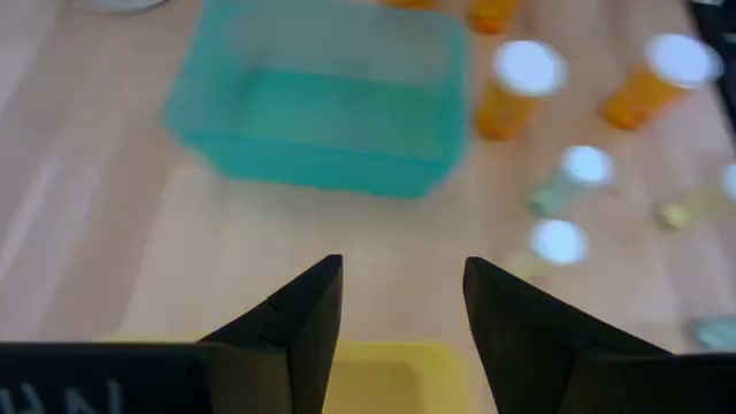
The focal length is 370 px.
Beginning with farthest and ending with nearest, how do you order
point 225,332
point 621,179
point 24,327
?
1. point 621,179
2. point 24,327
3. point 225,332

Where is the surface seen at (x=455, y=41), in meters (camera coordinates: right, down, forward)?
(0.062, -0.123, 0.269)

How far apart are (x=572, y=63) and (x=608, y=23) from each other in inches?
3.11

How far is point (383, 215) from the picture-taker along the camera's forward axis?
10.95 inches

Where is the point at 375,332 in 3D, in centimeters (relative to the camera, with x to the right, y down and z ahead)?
(0.3, 8.0, 24.5)

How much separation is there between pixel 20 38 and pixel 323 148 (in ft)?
1.03

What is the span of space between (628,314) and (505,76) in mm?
189

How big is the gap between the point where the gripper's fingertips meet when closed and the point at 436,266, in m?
0.16

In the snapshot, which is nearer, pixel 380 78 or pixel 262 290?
pixel 262 290

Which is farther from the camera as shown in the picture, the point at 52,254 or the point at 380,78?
the point at 380,78

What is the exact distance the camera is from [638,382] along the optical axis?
0.04 m

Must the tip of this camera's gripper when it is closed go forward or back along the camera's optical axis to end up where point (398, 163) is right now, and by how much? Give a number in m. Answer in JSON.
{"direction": "forward", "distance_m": 0.122}

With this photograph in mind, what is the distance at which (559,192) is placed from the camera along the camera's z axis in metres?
0.26

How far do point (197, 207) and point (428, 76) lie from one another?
21.2cm

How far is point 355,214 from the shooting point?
27.7 cm

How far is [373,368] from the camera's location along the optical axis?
0.24 m

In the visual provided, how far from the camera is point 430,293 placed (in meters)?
0.26

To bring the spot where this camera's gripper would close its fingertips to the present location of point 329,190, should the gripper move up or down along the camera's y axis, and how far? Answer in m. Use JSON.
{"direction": "up", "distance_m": 0.035}

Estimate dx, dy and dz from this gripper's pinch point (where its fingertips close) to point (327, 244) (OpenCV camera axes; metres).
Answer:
(-0.042, 0.004, 0.157)

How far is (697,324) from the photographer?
26.1 cm

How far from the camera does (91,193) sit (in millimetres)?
270

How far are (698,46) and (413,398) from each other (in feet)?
1.07

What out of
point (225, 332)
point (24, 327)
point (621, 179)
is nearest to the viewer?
point (225, 332)

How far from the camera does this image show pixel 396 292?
25.6 cm

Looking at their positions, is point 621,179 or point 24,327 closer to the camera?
point 24,327

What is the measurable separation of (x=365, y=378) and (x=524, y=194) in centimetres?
18.2

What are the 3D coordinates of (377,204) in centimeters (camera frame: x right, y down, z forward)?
(0.5, -0.6, 28.2)
